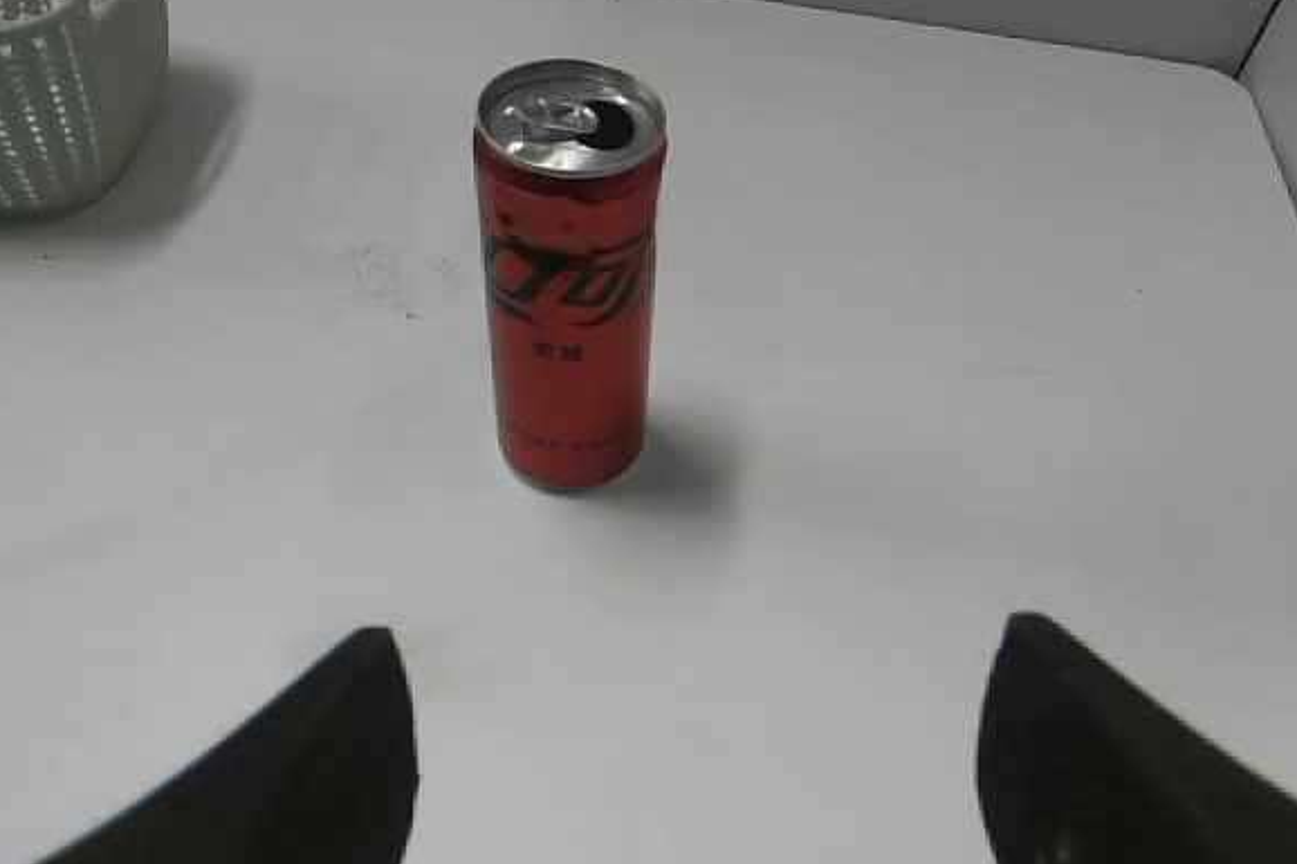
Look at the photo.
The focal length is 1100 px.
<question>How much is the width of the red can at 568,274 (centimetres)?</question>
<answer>5.0</answer>
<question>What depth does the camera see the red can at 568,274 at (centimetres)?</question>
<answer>31.5</answer>
